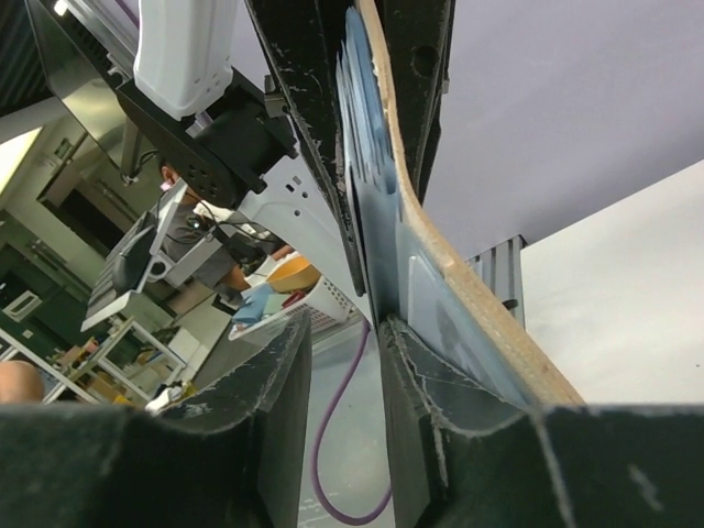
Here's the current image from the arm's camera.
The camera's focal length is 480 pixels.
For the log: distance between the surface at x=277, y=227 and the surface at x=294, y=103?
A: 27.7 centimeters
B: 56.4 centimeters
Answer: A
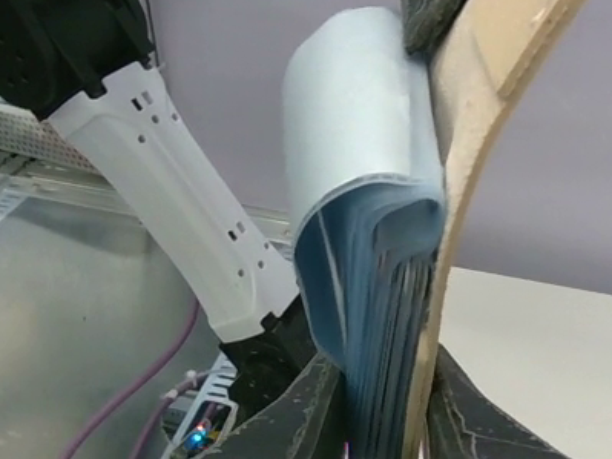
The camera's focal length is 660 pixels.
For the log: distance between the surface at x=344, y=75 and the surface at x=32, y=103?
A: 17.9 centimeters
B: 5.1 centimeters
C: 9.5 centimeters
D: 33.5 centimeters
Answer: D
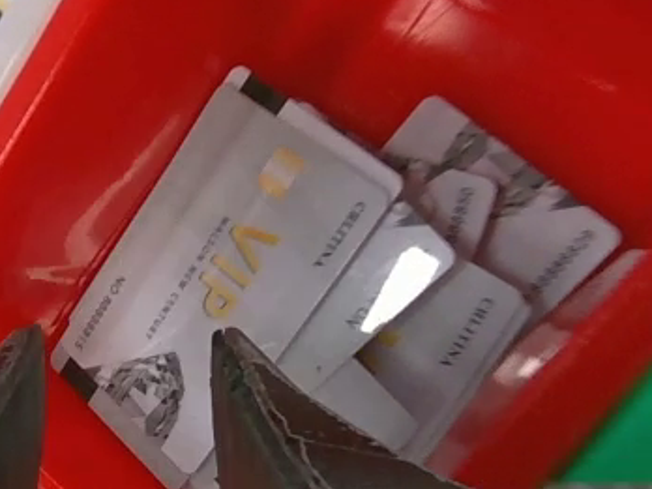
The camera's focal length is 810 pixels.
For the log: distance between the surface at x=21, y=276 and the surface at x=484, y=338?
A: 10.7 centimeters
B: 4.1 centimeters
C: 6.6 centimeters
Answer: A
